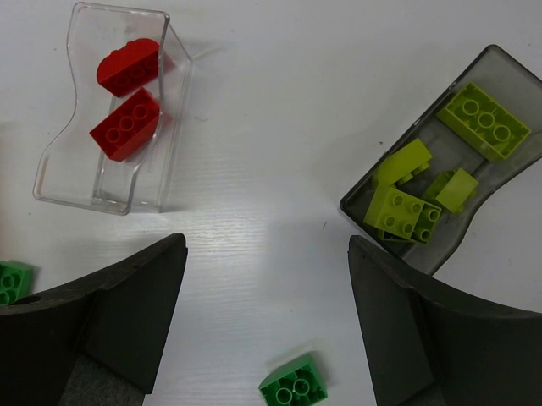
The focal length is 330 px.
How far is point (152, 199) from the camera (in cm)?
30.9
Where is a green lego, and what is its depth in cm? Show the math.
Position in the image: (472, 114)
Edge pixels: (453, 98), (514, 149)
Span in pixels = √((514 − 453)² + (149 − 98)²) = 80 px
True span ≈ 6.3 cm
Distance from the camera = focal length × true span / span in pixels = 330 × 6.3 / 80 = 26.0 cm
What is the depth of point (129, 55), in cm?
28.7
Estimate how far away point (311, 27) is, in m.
0.31
